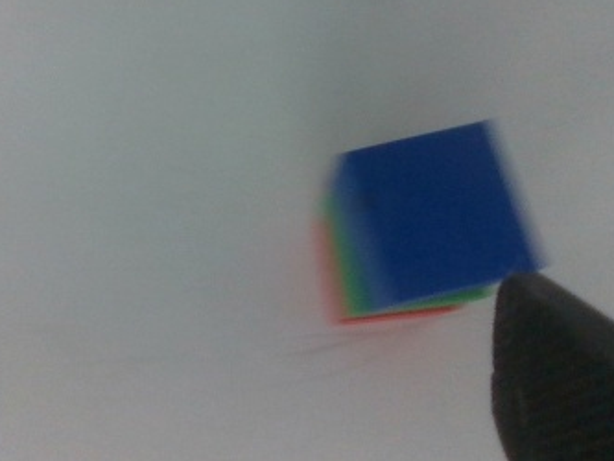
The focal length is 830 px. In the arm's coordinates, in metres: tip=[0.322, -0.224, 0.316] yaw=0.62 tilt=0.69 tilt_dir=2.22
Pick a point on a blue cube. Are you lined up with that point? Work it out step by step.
Blue cube: at (437, 211)
Going straight down, the gripper lands at: (262, 380)
Gap right in the picture ≈ 0.060 m
Gap up in the picture ≈ 0.048 m
Picture right, in the arm's axes = (cos(yaw), sin(yaw)) = (cos(0.62), sin(0.62)) = (0.814, 0.581)
Picture up, in the arm's axes = (-sin(yaw), cos(yaw)) = (-0.581, 0.814)
Move = gap right * picture right + gap up * picture up = 0.060 * (0.814, 0.581) + 0.048 * (-0.581, 0.814) = (0.021, 0.074) m
Target = tip + move = (0.322, -0.224) + (0.021, 0.074) = (0.343, -0.150) m
Length of the move = sqrt(0.021^2 + 0.074^2) = 0.077 m
Lined up (within 0.02 m)? 0.077 >= 0.02, so no
